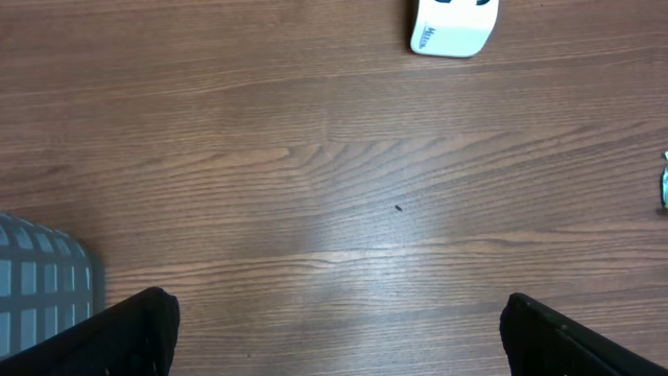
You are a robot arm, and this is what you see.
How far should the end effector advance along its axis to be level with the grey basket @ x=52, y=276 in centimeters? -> 13.3cm
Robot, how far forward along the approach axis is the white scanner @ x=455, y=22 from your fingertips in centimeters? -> 35.5cm
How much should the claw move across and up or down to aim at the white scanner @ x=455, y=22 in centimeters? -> 13.5cm to the right; 7.4cm up
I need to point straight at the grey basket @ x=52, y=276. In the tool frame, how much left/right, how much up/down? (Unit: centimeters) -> 22.0cm to the left; 10.3cm down
